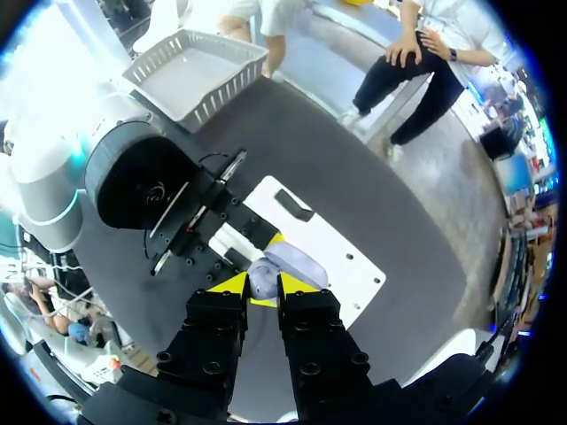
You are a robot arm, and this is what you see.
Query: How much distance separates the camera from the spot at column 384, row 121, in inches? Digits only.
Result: 34.2
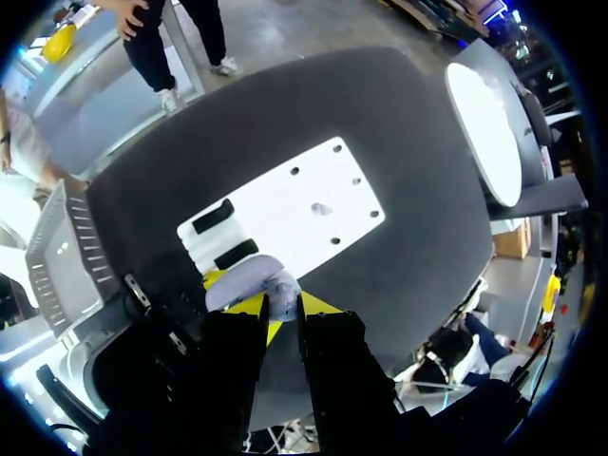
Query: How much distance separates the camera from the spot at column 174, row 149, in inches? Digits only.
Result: 10.7
